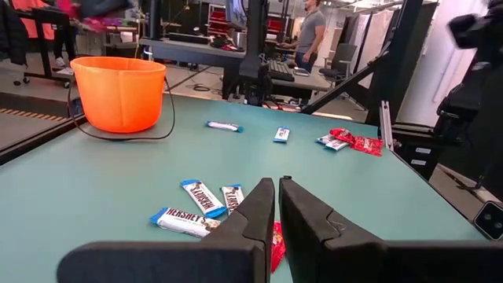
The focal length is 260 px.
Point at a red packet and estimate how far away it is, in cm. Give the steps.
Location: (367, 145)
Edge pixels: (355, 141), (381, 148)
Size in pixels = √((381 − 355)² + (148 − 141)²) = 27 px
Real size ≈ 6.7 cm
Depth = focal length × real size / size in pixels = 260 × 6.7 / 27 = 64.5 cm
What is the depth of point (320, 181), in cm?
45.4
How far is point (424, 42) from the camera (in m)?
3.330
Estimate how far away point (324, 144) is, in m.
0.616
